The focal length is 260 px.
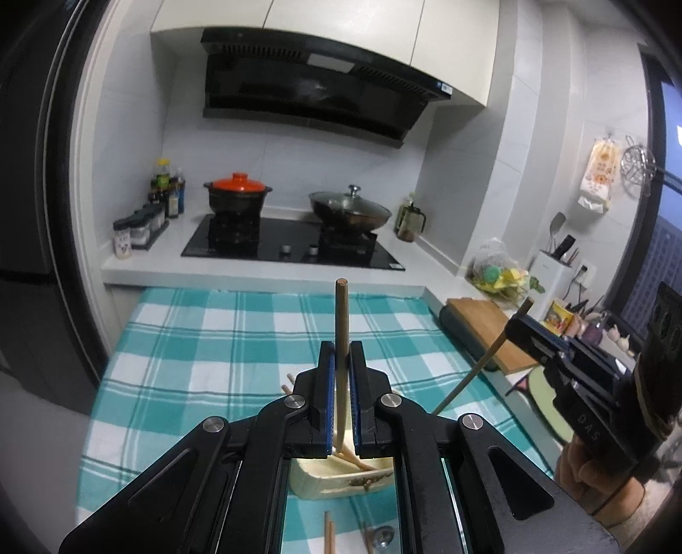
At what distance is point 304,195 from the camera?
46.24 inches

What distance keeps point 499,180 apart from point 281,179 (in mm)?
926

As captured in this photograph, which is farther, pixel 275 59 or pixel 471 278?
pixel 471 278

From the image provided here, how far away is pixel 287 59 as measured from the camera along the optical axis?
25.52 inches

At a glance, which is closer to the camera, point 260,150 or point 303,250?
point 303,250

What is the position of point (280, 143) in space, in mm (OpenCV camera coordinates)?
(-253, -604, 1017)

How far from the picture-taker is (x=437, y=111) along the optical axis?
3.499ft

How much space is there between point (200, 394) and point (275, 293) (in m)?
0.373

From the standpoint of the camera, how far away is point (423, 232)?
123.4 cm

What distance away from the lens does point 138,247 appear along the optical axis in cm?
64.4

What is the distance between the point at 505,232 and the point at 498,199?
16.6cm

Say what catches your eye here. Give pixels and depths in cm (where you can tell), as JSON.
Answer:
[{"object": "wooden chopstick", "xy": [341, 307]}, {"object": "red-lidded pot", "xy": [238, 196], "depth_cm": 77.4}, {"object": "spoon", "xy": [382, 535]}, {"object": "lidded wok", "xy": [351, 211], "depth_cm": 84.9}, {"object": "teal checked tablecloth", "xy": [205, 354], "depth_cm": 47.6}, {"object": "loose chopstick", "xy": [328, 533]}]

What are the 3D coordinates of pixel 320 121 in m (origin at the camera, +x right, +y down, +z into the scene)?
(-0.081, -0.707, 1.005)

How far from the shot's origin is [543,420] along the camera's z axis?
0.377m

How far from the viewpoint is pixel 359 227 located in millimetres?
913

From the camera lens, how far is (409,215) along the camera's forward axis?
1.224 m

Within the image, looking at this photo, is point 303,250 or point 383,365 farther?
point 303,250

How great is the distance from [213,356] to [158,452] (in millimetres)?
238
